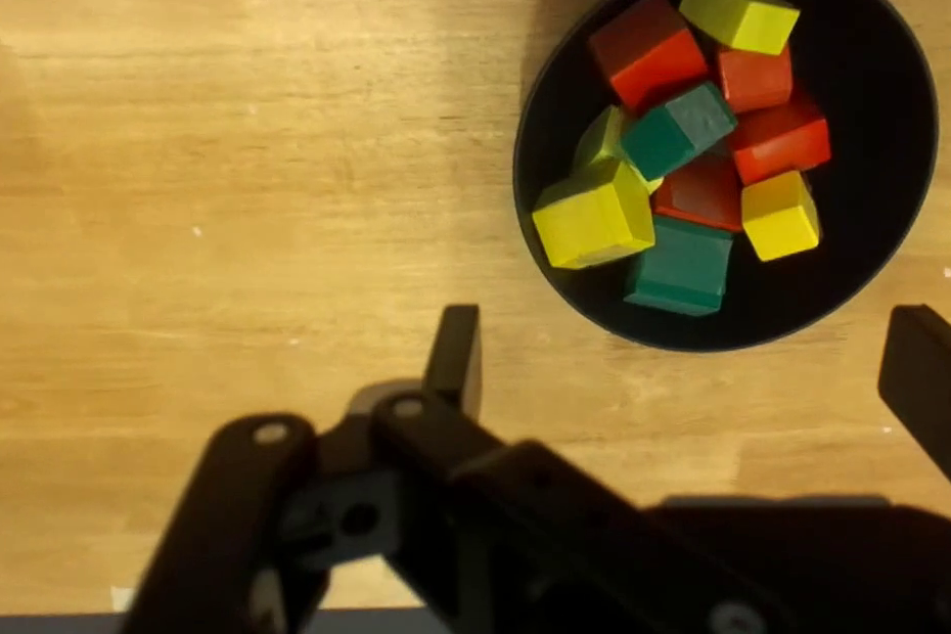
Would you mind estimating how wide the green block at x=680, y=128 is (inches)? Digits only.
1.0
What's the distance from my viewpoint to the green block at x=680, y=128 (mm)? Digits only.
304
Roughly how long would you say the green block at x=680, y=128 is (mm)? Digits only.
46
